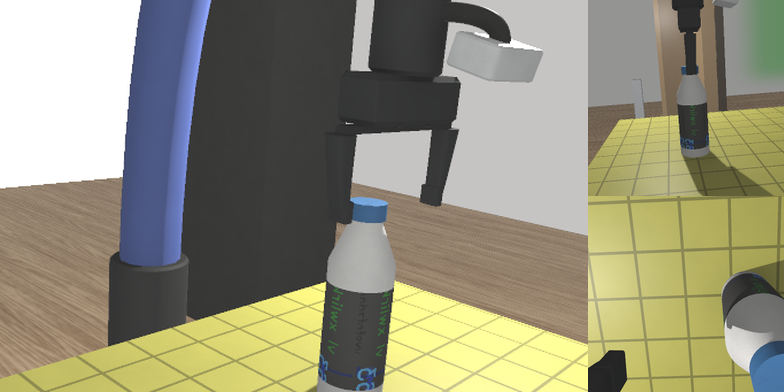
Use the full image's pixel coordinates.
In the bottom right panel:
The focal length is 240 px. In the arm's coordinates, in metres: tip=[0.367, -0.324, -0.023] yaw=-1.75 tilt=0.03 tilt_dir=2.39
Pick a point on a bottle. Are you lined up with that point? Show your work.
Bottle: at (766, 335)
Going straight down, the gripper lands at: (728, 338)
Gap right in the picture ≈ 0.019 m
Gap up in the picture ≈ 0.012 m
Picture right, in the arm's axes = (cos(yaw), sin(yaw)) = (cos(-1.75), sin(-1.75)) = (-0.178, -0.984)
Picture up, in the arm's axes = (-sin(yaw), cos(yaw)) = (0.984, -0.178)
Move = gap right · picture right + gap up · picture up = 0.019 · (-0.178, -0.984) + 0.012 · (0.984, -0.178) = (0.008, -0.021) m
Goal = tip + move = (0.367, -0.324) + (0.008, -0.021) = (0.375, -0.345) m
Distance to move = √(0.008² + (-0.021)²) = 0.022 m
Lined up (within 0.02 m)? 0.022 ≥ 0.02, so no
